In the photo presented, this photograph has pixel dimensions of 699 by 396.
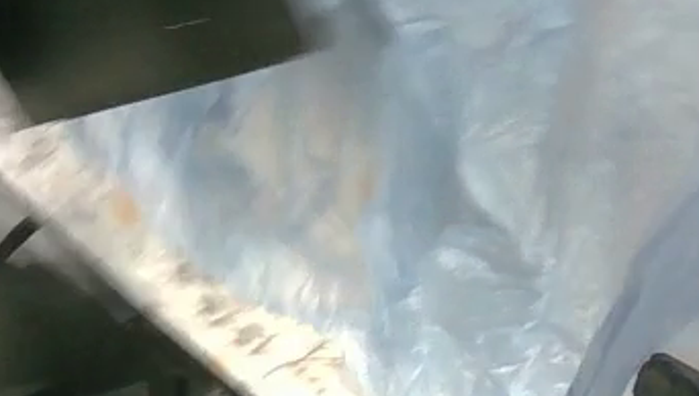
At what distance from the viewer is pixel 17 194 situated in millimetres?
665

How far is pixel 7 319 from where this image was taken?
10.0cm

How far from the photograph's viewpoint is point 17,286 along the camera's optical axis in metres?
0.099

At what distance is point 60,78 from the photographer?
18.5cm

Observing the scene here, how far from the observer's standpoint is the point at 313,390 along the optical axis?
0.403 metres

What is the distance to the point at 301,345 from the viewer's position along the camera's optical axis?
1.348 feet

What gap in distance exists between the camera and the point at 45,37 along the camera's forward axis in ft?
0.592

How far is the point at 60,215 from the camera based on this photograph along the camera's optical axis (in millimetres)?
609

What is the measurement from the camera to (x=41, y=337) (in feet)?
0.335

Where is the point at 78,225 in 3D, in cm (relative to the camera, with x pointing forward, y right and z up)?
(58.8, -17.6, -1.9)

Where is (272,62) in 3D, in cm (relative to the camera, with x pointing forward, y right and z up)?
(17.5, -1.5, 2.6)

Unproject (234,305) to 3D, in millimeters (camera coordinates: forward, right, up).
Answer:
(451, -58, -55)
